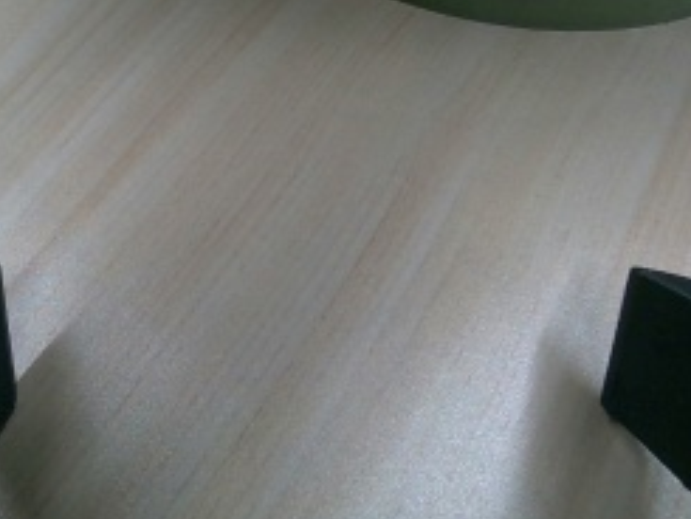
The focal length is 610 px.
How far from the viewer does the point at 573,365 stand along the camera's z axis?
0.354 feet

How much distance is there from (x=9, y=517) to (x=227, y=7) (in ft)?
0.356

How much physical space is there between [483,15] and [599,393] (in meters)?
0.083

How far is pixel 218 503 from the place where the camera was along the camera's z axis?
0.090 meters

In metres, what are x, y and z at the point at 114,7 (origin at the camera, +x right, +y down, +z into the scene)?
(-0.051, -0.056, 0.129)

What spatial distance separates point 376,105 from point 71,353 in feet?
0.247

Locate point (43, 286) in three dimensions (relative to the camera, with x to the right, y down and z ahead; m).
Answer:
(-0.052, 0.005, 0.100)

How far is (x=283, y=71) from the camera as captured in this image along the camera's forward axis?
0.127 metres

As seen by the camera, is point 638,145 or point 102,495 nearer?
point 102,495

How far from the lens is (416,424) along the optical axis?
0.100 meters

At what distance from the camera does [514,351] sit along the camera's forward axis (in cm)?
10.7

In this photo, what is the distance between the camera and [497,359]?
0.106 m

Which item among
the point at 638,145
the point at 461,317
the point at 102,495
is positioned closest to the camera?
the point at 102,495

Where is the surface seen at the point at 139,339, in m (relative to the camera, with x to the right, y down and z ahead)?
(-0.034, 0.013, 0.099)

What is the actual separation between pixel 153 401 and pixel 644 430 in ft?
0.234

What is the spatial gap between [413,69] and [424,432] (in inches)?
2.93

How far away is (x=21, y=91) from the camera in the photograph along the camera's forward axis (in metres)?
0.116

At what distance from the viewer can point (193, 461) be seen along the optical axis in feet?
0.302

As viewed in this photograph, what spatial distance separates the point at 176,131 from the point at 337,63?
3.7 centimetres

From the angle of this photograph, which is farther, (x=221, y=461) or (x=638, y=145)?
(x=638, y=145)

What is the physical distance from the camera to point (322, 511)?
0.092 m

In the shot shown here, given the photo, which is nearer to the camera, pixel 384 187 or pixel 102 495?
pixel 102 495

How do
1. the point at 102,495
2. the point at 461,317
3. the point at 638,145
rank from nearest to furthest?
1. the point at 102,495
2. the point at 461,317
3. the point at 638,145
